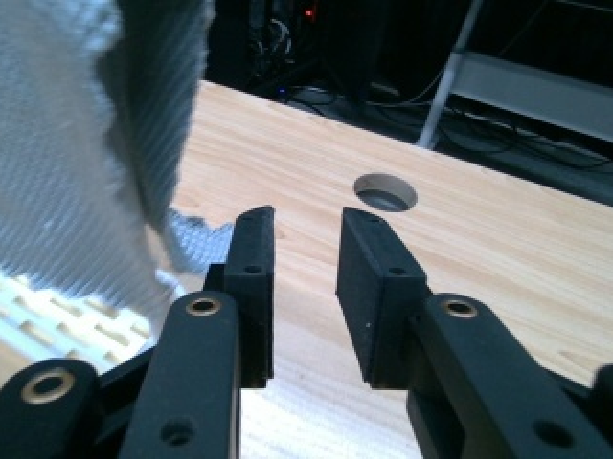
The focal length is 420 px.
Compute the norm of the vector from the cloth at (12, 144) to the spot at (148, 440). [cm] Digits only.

10.3

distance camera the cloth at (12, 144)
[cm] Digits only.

10.9

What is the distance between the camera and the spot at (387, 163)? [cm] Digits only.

36.5

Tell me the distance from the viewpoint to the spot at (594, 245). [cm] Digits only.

31.3

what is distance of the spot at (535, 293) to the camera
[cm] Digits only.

27.0

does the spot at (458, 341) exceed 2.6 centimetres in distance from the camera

yep

